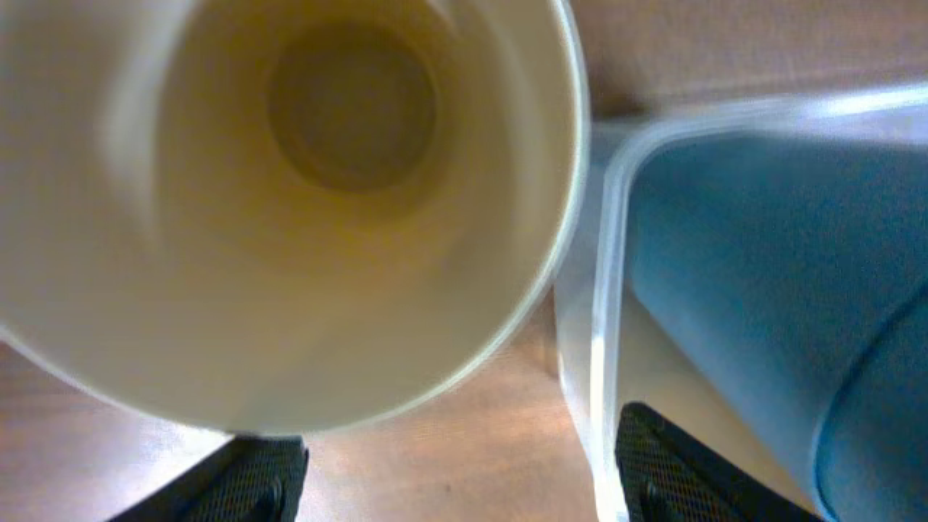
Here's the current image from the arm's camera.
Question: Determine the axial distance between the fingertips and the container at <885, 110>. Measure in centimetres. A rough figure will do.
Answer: 20 cm in the pointing direction.

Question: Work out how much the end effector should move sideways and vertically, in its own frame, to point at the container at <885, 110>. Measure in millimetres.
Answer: Go 230 mm right and 34 mm up.

